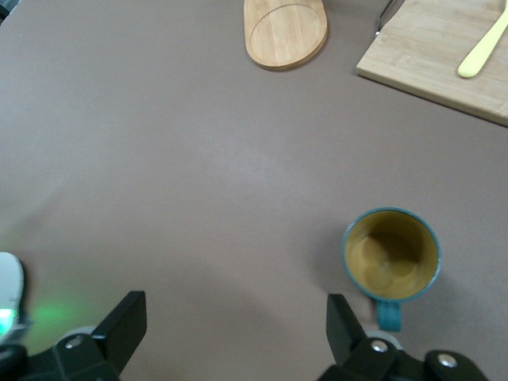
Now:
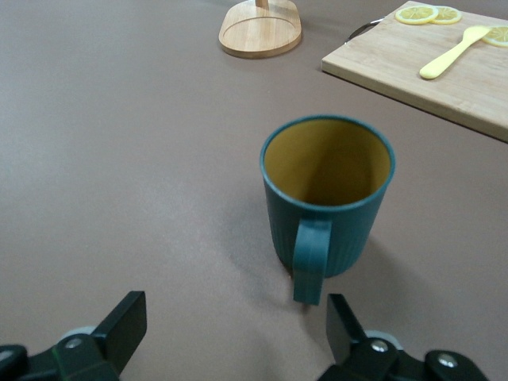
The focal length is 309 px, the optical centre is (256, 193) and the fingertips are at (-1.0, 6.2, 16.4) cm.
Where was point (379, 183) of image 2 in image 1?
[430, 257]
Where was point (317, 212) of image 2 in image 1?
[390, 302]
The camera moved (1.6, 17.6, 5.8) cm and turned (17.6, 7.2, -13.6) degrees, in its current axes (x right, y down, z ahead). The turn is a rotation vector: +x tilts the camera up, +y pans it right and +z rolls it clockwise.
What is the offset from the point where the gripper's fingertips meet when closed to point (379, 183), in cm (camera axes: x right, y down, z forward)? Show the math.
In image 1: (430, 257)
Lens distortion: small
Without the rotation = (430, 257) rotated by (-17.6, -7.2, 13.6) degrees = (369, 398)
Shift in y = 398 - 183 = 215 px
Pixels from centre = 398 - 193 = 205 px
Depth = (focal length × move down - pixels from centre × move ahead) / shift = (309 × 17.6 - 205 × 5.8) / 215 = (5438.4 - 1189) / 215 = 4249.4 / 215 = 19.8 cm
Right of the camera = (x - centre x) × depth / focal length = (379 - 256) × 19.8 / 309 = 7.9 cm
Down from the camera = (y - centre y) × depth / focal length = (183 - 193) × 19.8 / 309 = -0.6 cm
From the fingertips = (right, down, depth) - fingertips = (7.9, -0.6, 19.8) - (-1.0, 6.2, 16.4) = (8.9, -6.8, 3.4) cm
Is that point where the fingertips would close? no
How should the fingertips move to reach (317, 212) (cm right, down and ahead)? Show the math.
In image 1: (390, 302)
Lens distortion: small
Without the rotation = (390, 302) rotated by (-17.6, -7.2, 13.6) degrees = (322, 448)
Shift in y = 448 - 212 = 236 px
Pixels from centre = 448 - 193 = 255 px
Depth = (focal length × move down - pixels from centre × move ahead) / shift = (309 × 17.6 - 255 × 5.8) / 236 = (5438.4 - 1479) / 236 = 3959.4 / 236 = 16.8 cm
Right of the camera = (x - centre x) × depth / focal length = (317 - 256) × 16.8 / 309 = 3.3 cm
Down from the camera = (y - centre y) × depth / focal length = (212 - 193) × 16.8 / 309 = 1.0 cm
From the fingertips = (right, down, depth) - fingertips = (3.3, 1.0, 16.8) - (-1.0, 6.2, 16.4) = (4.3, -5.2, 0.4) cm
Is that point where the fingertips would close? no
